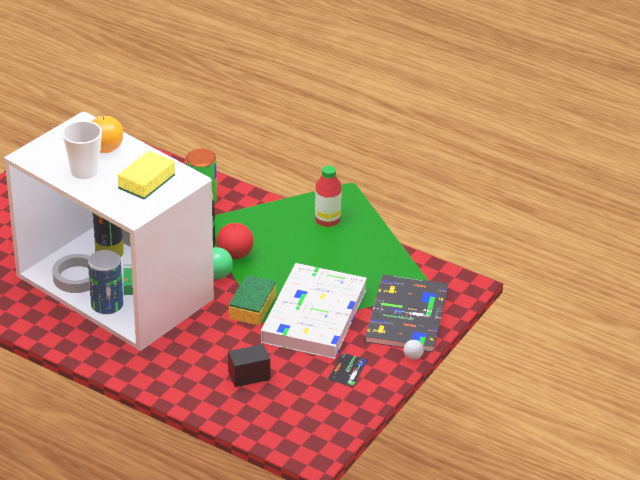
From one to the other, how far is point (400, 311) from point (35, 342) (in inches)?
29.19

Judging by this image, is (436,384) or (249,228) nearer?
(249,228)

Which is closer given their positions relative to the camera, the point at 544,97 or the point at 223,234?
the point at 223,234

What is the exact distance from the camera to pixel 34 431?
457.3 centimetres

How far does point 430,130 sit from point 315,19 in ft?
2.33

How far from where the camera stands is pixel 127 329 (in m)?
3.80

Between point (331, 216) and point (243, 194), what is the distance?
0.23m

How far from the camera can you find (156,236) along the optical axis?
3.64 m

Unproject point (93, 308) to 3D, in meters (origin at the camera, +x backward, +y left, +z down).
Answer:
(-3.832, 0.461, 0.139)

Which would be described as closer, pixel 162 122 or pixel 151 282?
pixel 151 282

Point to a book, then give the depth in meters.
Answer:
(314,311), 3.818 meters

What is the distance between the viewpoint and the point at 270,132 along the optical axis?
559.6 centimetres

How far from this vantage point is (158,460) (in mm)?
4503

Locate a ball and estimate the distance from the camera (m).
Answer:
(413, 349), 3.733 m

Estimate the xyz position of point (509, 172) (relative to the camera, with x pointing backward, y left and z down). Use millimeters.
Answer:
(-5459, -549, -196)

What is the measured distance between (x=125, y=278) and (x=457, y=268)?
701 mm

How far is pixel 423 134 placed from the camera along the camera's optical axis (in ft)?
18.38

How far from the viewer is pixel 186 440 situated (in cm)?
455.9

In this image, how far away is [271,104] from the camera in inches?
224.94
